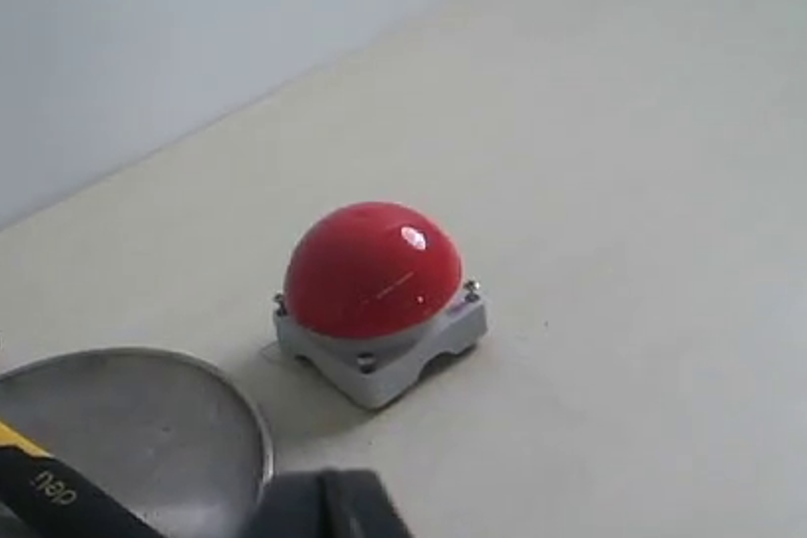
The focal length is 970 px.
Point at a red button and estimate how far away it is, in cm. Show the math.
Location: (376, 268)
Edge pixels: (287, 270), (461, 270)
Size in the image = 461 - 287 = 174 px
Real size: about 8.5 cm
Depth = focal length * real size / size in the image = 970 * 8.5 / 174 = 47.4 cm
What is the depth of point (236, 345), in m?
0.53
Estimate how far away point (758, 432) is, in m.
0.42
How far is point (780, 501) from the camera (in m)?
0.39
